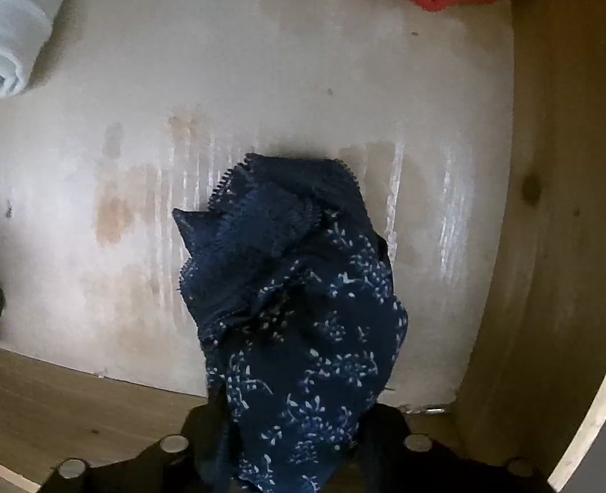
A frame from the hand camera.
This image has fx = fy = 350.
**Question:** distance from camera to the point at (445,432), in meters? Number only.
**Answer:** 0.12

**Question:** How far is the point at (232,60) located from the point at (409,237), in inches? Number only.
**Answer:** 3

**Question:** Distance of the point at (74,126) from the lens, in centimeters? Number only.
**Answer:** 10

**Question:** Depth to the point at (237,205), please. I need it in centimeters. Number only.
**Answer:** 10

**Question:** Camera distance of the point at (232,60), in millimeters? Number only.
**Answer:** 99

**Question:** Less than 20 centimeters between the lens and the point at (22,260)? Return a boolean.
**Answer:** True

